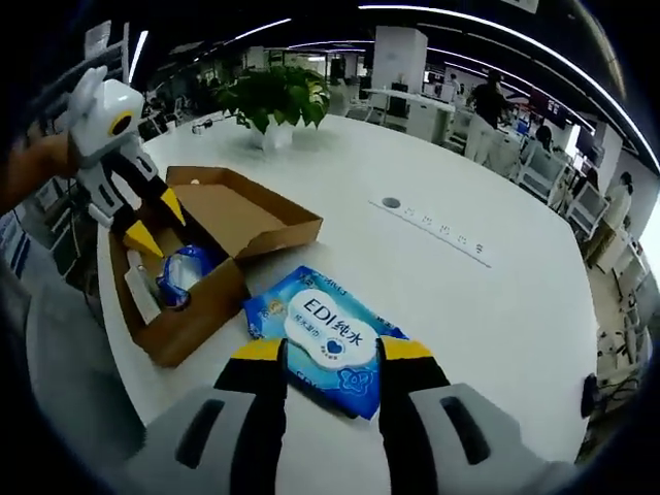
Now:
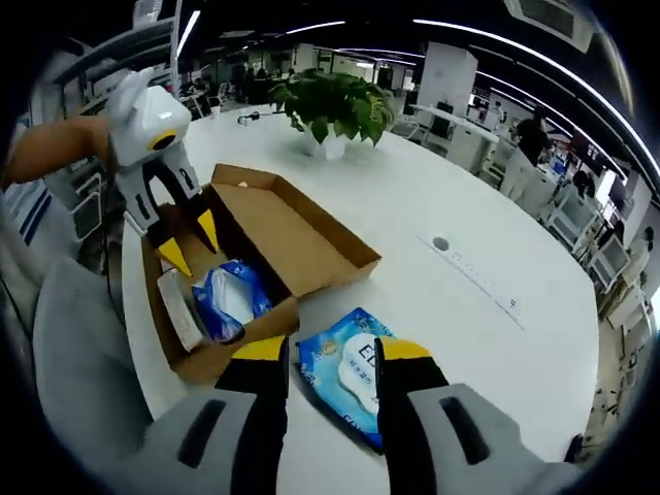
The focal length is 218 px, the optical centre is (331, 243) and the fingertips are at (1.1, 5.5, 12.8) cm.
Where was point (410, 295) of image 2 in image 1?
[360, 251]
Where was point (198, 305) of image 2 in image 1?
[160, 291]
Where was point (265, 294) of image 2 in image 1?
[211, 264]
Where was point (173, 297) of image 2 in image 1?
[139, 288]
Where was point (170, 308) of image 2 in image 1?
[136, 296]
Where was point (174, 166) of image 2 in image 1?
[131, 155]
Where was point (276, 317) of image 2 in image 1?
[216, 278]
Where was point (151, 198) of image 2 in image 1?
[113, 187]
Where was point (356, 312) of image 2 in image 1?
[299, 271]
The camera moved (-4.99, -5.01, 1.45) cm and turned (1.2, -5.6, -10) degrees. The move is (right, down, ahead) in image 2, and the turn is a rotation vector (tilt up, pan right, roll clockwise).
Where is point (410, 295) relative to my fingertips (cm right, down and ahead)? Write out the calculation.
Same point in image 1: (360, 251)
Lens distortion: too large to triangulate
Depth by eye ≈ 32.7 cm
Right of the camera ≈ 12.8 cm
Down from the camera ≈ 8.4 cm
From the fingertips = (right, down, depth) - fingertips = (12.8, 8.4, 32.7) - (1.1, 5.5, 12.8) = (11.7, 2.9, 19.9) cm
Would the fingertips close on that exact spot? no
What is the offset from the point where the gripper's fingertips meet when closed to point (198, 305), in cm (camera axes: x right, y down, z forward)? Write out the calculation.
Same point in image 1: (160, 291)
Lens distortion: too large to triangulate
Depth by eye ≈ 24.2 cm
Right of the camera ≈ -17.6 cm
Down from the camera ≈ 8.3 cm
From the fingertips = (right, down, depth) - fingertips = (-17.6, 8.3, 24.2) - (1.1, 5.5, 12.8) = (-18.7, 2.8, 11.4) cm
Would the fingertips close on that exact spot? no
